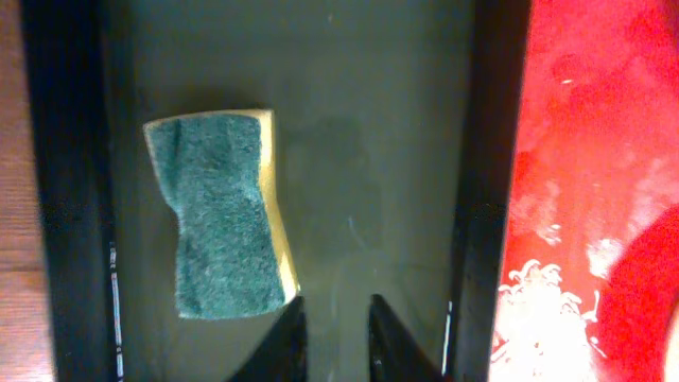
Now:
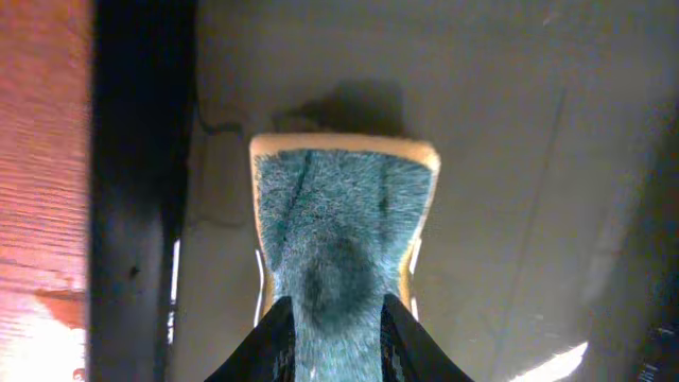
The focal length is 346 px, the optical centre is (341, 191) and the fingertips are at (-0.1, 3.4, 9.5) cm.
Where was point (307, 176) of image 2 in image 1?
[180, 136]
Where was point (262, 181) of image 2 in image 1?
[153, 143]
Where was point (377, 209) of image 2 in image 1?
[226, 149]
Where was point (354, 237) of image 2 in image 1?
[215, 169]
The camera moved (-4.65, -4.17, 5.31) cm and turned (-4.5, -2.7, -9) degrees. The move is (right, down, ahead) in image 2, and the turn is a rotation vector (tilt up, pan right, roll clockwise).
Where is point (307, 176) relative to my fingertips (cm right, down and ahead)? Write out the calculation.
Match in image 1: (180, 136)
Lens distortion: small
Corrected for the turn = (180, 136) rotated by (4.5, 2.7, 9) degrees = (209, 86)
Shift in x = 209 - 307 = -98 px
Pixels from centre = 209 - 341 = -132 px
Depth = (focal length * move right - pixels from centre * move ahead) / shift = (346 * (-4.65) - (-132) * 5.31) / (-98) = (-1608.9 - (-700.92)) / (-98) = -907.98 / (-98) = 9.3 cm
Right of the camera = (x - centre x) * depth / focal length = (307 - 341) * 9.3 / 346 = -0.9 cm
Down from the camera = (y - centre y) * depth / focal length = (176 - 191) * 9.3 / 346 = -0.4 cm
Offset = (right, down, depth) - fingertips = (-0.9, -0.4, 9.3) - (-0.1, 3.4, 9.5) = (-0.8, -3.8, -0.2) cm
Is that point where the fingertips would close? no
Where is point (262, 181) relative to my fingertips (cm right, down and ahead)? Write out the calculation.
Match in image 1: (153, 143)
Lens distortion: small
Corrected for the turn = (153, 143) rotated by (4.5, 2.7, 9) degrees = (182, 89)
Shift in y = 89 - 181 = -92 px
Pixels from centre = 89 - 191 = -102 px
Depth = (focal length * move down - pixels from centre * move ahead) / shift = (346 * (-4.17) - (-102) * 5.31) / (-92) = (-1442.82 - (-541.62)) / (-92) = -901.2 / (-92) = 9.8 cm
Right of the camera = (x - centre x) * depth / focal length = (262 - 341) * 9.8 / 346 = -2.2 cm
Down from the camera = (y - centre y) * depth / focal length = (181 - 191) * 9.8 / 346 = -0.3 cm
Offset = (right, down, depth) - fingertips = (-2.2, -0.3, 9.8) - (-0.1, 3.4, 9.5) = (-2.1, -3.7, 0.3) cm
Is that point where the fingertips would close? no
